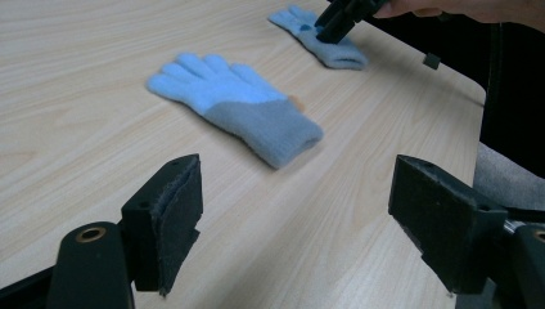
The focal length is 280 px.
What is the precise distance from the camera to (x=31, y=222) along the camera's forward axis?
13.1cm

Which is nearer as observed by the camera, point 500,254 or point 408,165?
point 500,254

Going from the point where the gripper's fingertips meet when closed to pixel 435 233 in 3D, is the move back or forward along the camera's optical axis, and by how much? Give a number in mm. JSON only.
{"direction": "back", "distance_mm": 36}

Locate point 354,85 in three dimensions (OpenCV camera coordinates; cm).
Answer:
(8.6, -7.3, 29.4)

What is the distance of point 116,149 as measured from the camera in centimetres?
16.8

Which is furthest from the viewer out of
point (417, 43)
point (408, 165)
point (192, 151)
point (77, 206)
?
point (417, 43)

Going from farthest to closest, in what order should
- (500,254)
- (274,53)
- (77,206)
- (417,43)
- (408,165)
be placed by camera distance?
(417,43) > (274,53) > (77,206) > (408,165) > (500,254)

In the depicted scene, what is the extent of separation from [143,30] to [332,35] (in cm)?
19.4

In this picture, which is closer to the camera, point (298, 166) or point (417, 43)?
point (298, 166)

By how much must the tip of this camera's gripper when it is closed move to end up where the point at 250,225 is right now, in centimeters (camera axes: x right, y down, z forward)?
(-2.2, 3.3, 4.5)

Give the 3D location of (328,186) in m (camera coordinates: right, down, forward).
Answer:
(0.039, 0.022, 0.194)

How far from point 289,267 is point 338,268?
0.094 feet

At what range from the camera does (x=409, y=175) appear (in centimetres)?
8.8

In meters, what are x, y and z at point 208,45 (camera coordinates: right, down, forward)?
(-0.062, -0.105, 0.270)

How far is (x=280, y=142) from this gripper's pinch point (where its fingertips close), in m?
0.072

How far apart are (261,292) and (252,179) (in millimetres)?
68

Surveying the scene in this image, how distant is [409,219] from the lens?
0.088 m

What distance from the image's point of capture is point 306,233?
0.165 meters

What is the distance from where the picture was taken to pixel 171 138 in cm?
18.4

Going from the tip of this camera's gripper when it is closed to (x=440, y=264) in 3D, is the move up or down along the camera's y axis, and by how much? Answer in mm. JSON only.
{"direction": "down", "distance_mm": 22}

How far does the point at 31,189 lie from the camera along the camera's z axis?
0.459ft

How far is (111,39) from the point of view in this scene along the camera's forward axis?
23.6 cm

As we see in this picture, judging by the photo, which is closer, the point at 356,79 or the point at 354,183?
the point at 354,183

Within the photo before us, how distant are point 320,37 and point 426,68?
0.166 m

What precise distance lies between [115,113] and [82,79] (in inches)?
1.67

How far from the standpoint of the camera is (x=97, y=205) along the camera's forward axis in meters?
0.143

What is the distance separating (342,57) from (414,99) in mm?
94
